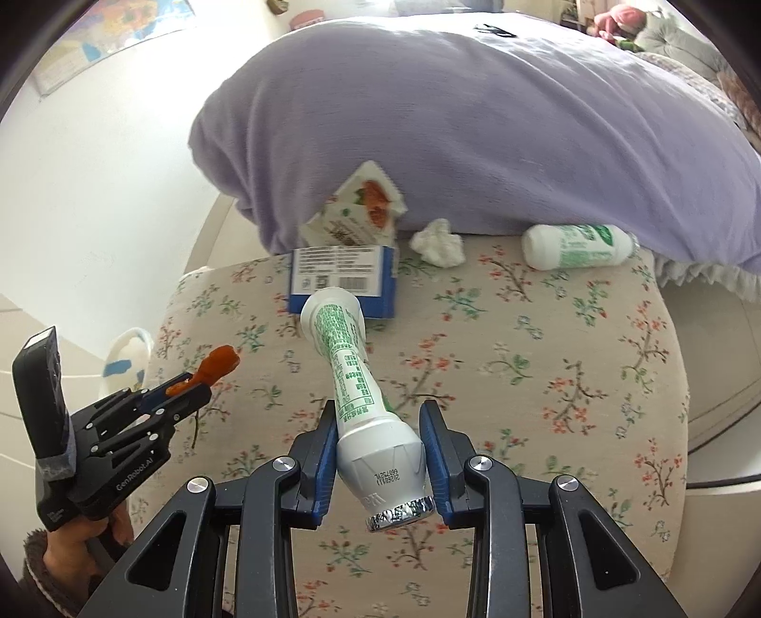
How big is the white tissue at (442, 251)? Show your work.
Physical span ≈ 4.1 cm
Edge pixels: (424, 228), (454, 265)
Apparent span = sqrt((454 - 424)^2 + (265 - 228)^2) = 48 px
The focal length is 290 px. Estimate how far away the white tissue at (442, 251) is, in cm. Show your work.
Distance from the camera = focal length * physical span / apparent span = 290 * 4.1 / 48 = 24.8 cm
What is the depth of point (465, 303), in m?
0.23
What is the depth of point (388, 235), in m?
0.23
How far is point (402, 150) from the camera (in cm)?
19.6
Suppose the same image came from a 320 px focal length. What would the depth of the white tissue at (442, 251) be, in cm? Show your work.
Distance from the camera = focal length * physical span / apparent span = 320 * 4.1 / 48 = 27.3 cm
